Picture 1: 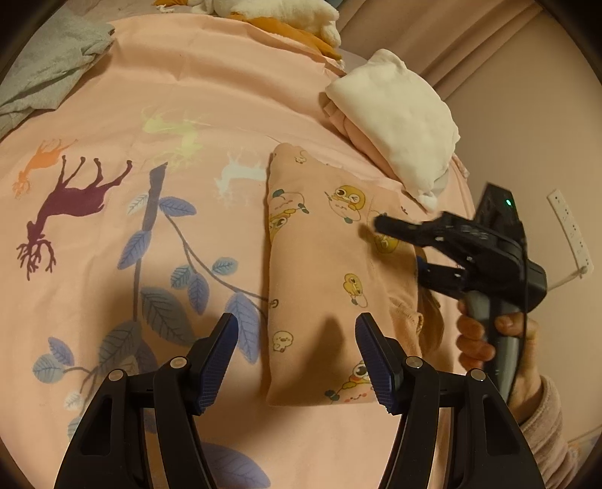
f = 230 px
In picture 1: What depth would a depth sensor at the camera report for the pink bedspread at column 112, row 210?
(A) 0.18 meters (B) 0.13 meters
(B) 0.13 meters
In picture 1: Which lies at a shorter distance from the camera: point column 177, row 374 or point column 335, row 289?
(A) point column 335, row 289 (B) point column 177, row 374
(B) point column 177, row 374
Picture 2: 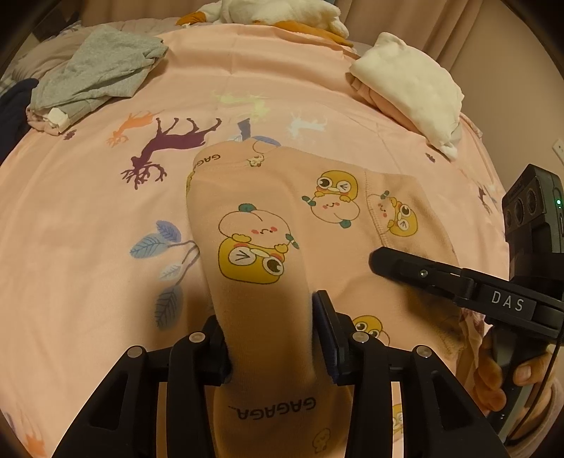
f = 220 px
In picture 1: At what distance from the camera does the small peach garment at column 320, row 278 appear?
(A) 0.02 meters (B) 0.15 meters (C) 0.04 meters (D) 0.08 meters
(B) 0.15 meters
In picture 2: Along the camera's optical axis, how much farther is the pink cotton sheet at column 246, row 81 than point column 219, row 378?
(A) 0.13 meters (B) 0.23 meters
(B) 0.23 meters
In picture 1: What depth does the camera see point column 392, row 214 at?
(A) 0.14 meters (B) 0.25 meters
(B) 0.25 meters
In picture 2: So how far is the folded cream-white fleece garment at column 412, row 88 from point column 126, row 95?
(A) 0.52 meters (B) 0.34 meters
(A) 0.52 meters
